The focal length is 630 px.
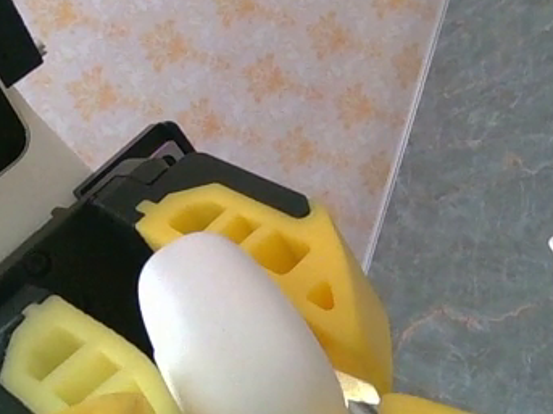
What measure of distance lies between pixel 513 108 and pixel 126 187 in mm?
501

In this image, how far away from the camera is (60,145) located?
0.556 feet

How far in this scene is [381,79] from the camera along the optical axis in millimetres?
796

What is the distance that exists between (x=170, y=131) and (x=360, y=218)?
0.66m

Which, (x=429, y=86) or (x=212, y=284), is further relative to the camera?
(x=429, y=86)

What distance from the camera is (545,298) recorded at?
0.51m

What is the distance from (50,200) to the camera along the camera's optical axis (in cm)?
16.8

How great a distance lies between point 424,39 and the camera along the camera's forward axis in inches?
31.71

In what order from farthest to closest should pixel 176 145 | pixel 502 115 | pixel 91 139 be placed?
pixel 91 139 → pixel 502 115 → pixel 176 145

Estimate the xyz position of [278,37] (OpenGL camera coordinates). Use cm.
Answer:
(0.1, 20.0, -73.7)

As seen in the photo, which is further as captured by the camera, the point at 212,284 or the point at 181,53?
the point at 181,53

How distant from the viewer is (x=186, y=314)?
3.70 inches

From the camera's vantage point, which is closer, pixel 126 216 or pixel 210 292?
pixel 210 292

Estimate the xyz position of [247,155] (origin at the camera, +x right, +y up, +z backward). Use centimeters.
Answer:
(-3.5, 6.2, -75.5)

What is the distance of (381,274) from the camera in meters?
0.72

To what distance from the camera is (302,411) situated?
88 millimetres

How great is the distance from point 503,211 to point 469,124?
0.11 m

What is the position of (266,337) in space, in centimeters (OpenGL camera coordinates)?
(-0.1, -1.9, -9.0)

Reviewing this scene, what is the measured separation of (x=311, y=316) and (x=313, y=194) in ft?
2.26

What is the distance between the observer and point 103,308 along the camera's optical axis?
0.16 meters

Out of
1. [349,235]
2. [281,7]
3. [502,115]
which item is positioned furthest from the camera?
[349,235]

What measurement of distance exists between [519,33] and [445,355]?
12.21 inches

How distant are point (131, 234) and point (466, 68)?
1.865 ft
